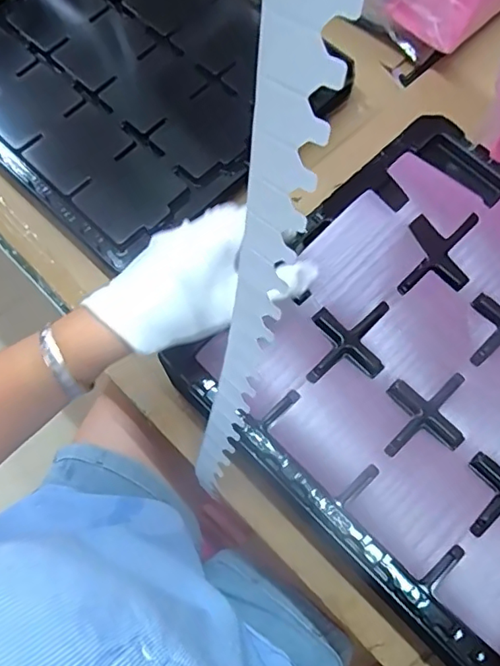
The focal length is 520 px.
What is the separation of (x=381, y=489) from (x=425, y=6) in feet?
1.63

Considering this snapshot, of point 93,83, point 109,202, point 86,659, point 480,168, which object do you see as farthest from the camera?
point 93,83

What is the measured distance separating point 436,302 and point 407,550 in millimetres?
200

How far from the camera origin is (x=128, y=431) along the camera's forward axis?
24.96 inches

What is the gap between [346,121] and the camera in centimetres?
60.4

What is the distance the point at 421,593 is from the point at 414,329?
20.2 cm

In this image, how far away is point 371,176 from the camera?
0.48m

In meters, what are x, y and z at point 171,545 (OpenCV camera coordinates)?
(-0.083, 0.228, 0.521)

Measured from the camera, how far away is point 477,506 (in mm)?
369

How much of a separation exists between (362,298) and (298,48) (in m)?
0.27

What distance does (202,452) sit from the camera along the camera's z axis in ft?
1.38

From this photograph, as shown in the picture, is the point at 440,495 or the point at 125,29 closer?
the point at 440,495

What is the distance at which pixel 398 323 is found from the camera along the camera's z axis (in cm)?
42.5

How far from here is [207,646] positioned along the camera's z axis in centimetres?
39.9

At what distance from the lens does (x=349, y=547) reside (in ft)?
1.18

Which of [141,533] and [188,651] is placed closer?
[188,651]

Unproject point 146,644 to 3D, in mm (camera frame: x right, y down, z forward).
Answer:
(-71, 215, 329)

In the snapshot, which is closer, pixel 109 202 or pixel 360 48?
pixel 109 202

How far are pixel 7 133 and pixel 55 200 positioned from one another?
9.5 cm

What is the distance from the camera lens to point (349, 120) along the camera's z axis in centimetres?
60.6

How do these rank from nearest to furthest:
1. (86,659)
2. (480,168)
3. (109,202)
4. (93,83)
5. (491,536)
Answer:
(86,659), (491,536), (480,168), (109,202), (93,83)

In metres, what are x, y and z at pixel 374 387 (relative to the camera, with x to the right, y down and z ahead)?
(0.099, 0.046, 0.409)

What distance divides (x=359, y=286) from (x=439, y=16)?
1.039 feet
